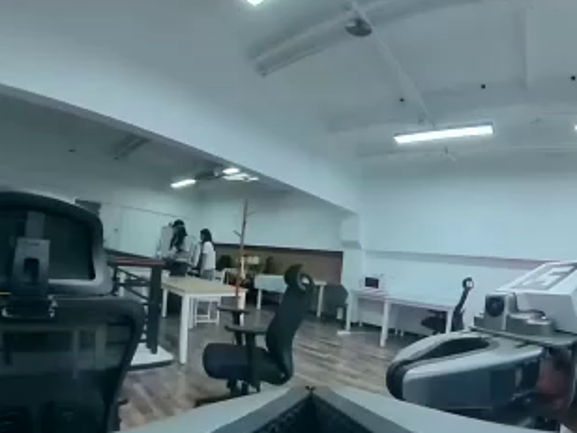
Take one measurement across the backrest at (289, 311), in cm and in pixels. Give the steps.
Actual span ≈ 67.0 cm
Edge pixels: (276, 363), (301, 265)
Span in the image = √((301 − 276)² + (363 − 265)²) = 101 px
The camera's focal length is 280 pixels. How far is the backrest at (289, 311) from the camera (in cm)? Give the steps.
Depth = focal length × actual span / span in the image = 280 × 67.0 / 101 = 185.7 cm
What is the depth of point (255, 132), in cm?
329.1
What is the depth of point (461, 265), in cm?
404.1
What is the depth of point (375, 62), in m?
2.853
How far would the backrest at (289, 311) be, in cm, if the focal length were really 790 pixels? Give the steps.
Depth = focal length × actual span / span in the image = 790 × 67.0 / 101 = 524.1 cm
